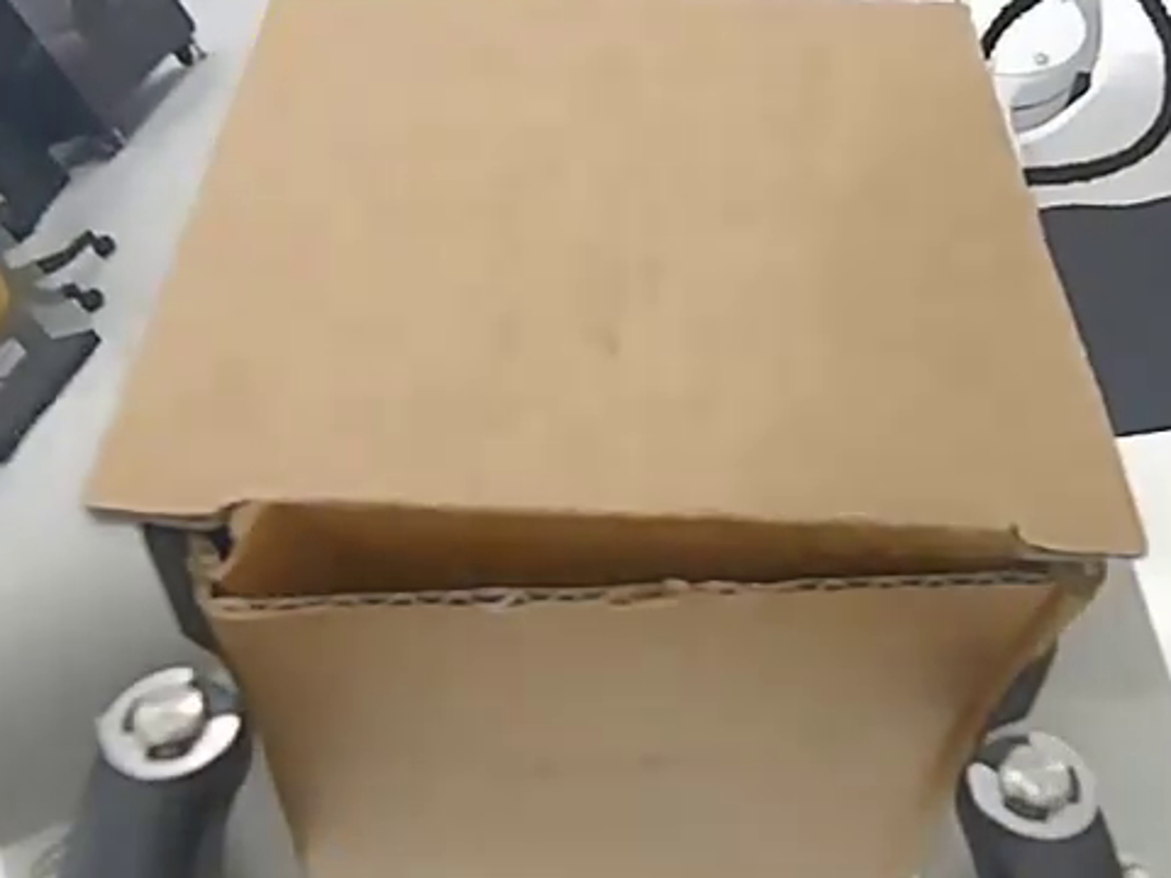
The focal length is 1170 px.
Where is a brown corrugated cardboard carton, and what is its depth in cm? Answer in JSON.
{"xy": [613, 396], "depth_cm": 9.5}
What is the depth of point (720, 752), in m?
0.111
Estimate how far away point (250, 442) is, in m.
0.091
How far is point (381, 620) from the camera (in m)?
0.092
